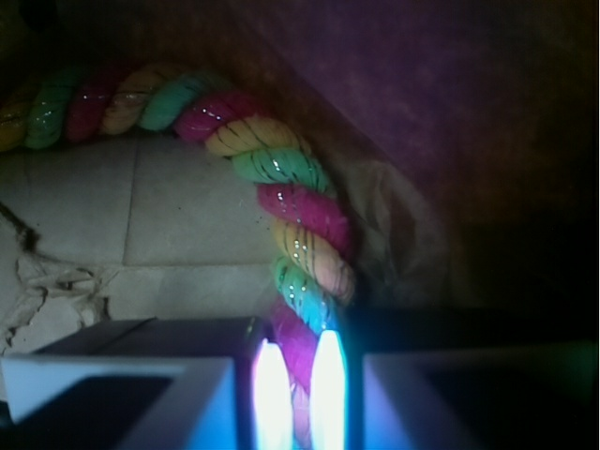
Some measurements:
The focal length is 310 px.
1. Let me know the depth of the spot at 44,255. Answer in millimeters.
The spot at 44,255 has a depth from the camera of 80 mm.
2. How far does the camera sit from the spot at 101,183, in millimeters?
The distance between the lens and the spot at 101,183 is 85 mm.
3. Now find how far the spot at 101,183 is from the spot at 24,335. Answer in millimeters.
As the crow flies, the spot at 24,335 to the spot at 101,183 is 45 mm.
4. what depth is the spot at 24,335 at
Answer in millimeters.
In camera coordinates, the spot at 24,335 has a depth of 75 mm.
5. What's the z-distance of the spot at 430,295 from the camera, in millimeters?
In this image, the depth of the spot at 430,295 is roughly 77 mm.
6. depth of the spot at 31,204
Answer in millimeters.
The estimated depth of the spot at 31,204 from the camera is 83 mm.
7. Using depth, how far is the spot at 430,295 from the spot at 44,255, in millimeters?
Measured point to point, the spot at 430,295 and the spot at 44,255 are 103 mm apart.
